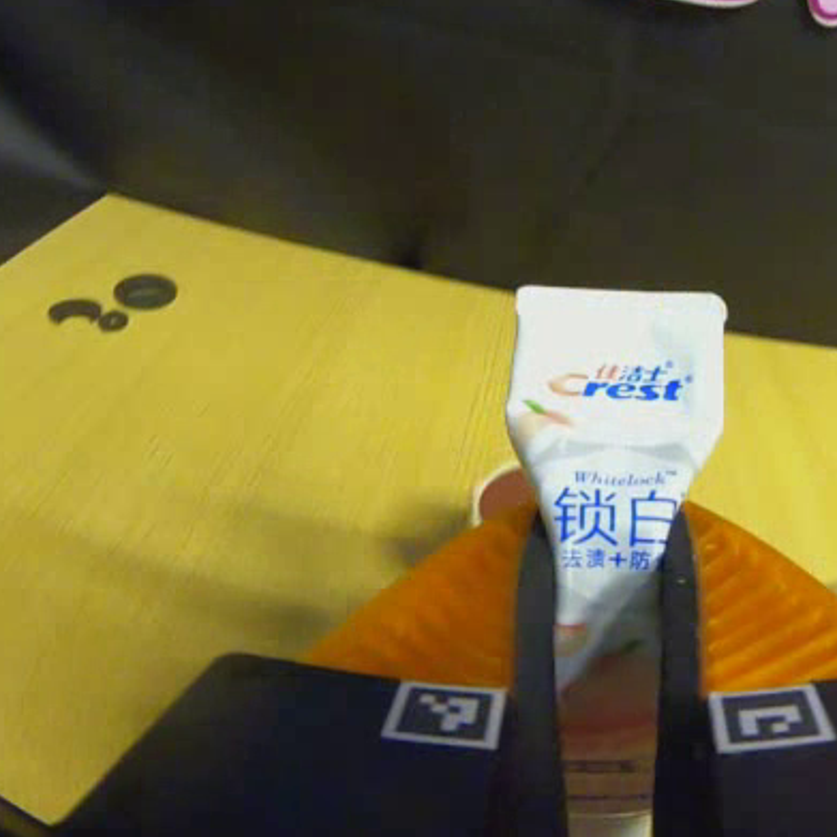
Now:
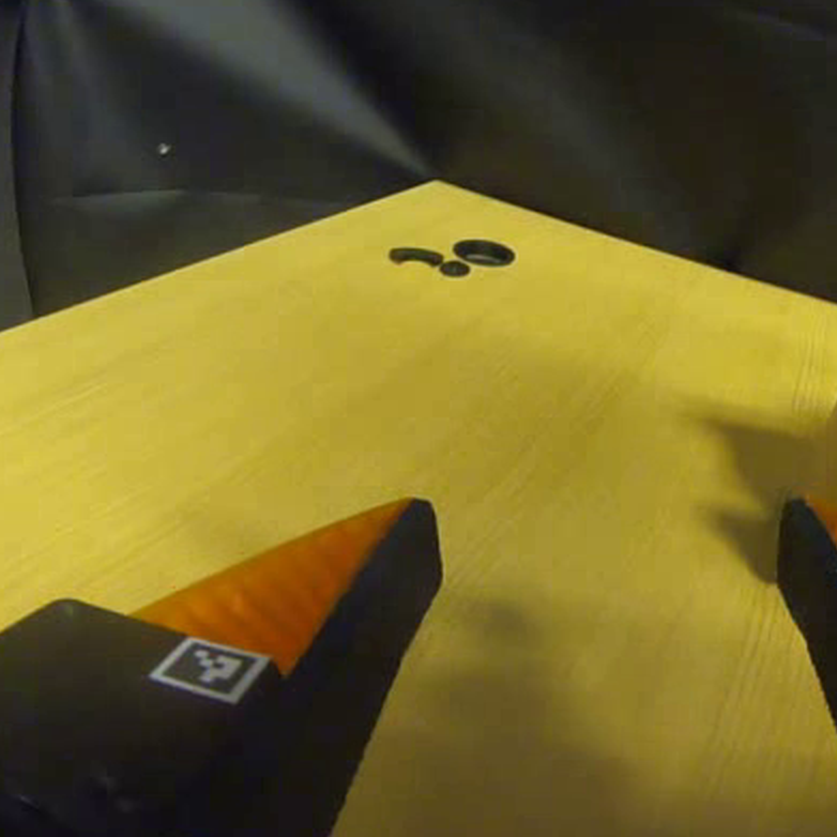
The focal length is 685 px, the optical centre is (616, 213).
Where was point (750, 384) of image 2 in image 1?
[410, 426]
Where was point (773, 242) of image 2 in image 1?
[450, 240]
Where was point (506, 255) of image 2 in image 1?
[168, 292]
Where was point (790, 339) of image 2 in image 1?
[465, 355]
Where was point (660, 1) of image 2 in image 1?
[283, 5]
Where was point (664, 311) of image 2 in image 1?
[318, 351]
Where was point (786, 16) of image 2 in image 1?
[420, 14]
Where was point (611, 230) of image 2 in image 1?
[273, 246]
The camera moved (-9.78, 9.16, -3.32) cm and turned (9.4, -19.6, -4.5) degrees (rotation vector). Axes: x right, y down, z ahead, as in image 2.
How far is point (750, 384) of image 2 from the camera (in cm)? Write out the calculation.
Same point in image 1: (410, 426)
Lens distortion: too large to triangulate
Depth ≈ 41.5 cm
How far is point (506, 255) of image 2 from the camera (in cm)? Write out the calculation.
Same point in image 1: (168, 292)
Lens distortion: too large to triangulate
Depth ≈ 52.8 cm
